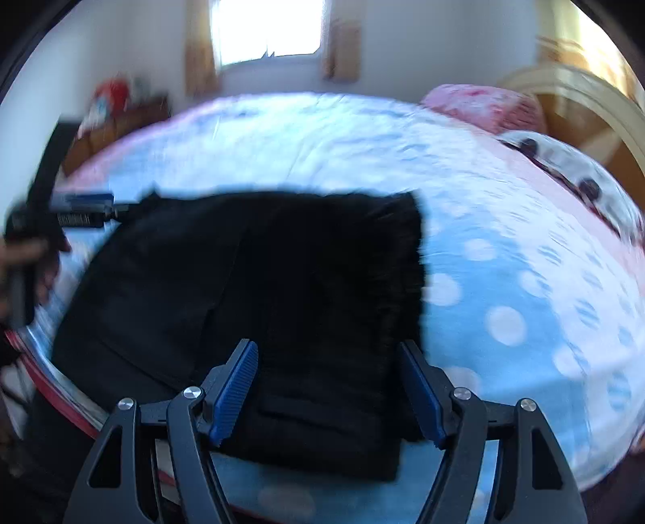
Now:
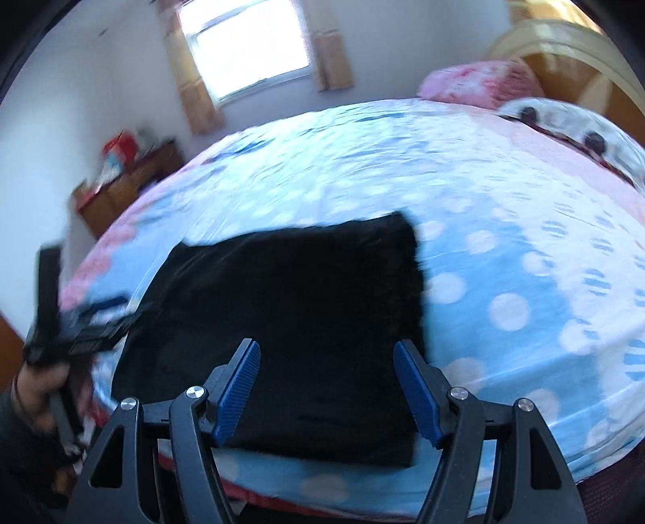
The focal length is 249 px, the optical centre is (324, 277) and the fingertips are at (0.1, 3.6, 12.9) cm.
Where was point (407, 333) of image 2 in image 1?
[406, 332]
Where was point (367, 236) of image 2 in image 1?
[378, 209]
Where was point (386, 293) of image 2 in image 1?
[390, 278]
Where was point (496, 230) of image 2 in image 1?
[494, 242]
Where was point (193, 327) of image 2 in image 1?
[147, 288]
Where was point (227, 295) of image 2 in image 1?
[193, 256]
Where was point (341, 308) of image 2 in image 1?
[330, 290]
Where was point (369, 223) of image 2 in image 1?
[378, 199]
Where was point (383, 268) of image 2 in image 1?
[392, 249]
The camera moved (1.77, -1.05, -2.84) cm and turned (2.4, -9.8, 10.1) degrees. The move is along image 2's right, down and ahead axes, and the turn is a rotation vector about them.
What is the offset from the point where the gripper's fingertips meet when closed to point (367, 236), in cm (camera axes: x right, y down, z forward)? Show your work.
Same point in image 1: (378, 209)
Lens distortion: small
Without the rotation = (378, 209) rotated by (-2.4, 9.8, -10.1) degrees = (411, 204)
Shift in x = 411 − 367 = 44 px
Pixels from centre = 411 − 324 = 87 px
Depth = (focal length × move right − pixels from centre × move ahead) ÷ shift = (249 × 1.77 − 87 × (-2.84)) ÷ 44 = (440.73 − (-247.08)) ÷ 44 = 687.81 ÷ 44 = 15.6 cm
Right of the camera = (x − centre x) × depth ÷ focal length = (367 − 324) × 15.6 ÷ 249 = 2.7 cm
Down from the camera = (y − centre y) × depth ÷ focal length = (236 − 277) × 15.6 ÷ 249 = -2.6 cm
Offset = (right, down, depth) − fingertips = (2.7, -2.6, 15.6) − (0.1, 3.6, 12.9) = (2.6, -6.2, 2.7) cm
Between the fingers? no
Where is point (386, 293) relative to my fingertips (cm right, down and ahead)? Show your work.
Same point in image 1: (390, 278)
Lens distortion: small
Without the rotation = (390, 278) rotated by (-2.4, 9.8, -10.1) degrees = (438, 273)
Shift in x = 438 − 386 = 52 px
Pixels from centre = 438 − 324 = 114 px
Depth = (focal length × move right − pixels from centre × move ahead) ÷ shift = (249 × 1.77 − 114 × (-2.84)) ÷ 52 = (440.73 − (-323.76)) ÷ 52 = 764.49 ÷ 52 = 14.7 cm
Right of the camera ≈ 3.8 cm
Down from the camera ≈ 1.0 cm
Offset = (right, down, depth) − fingertips = (3.8, 1.0, 14.7) − (0.1, 3.6, 12.9) = (3.7, -2.6, 1.8) cm
Between the fingers? no
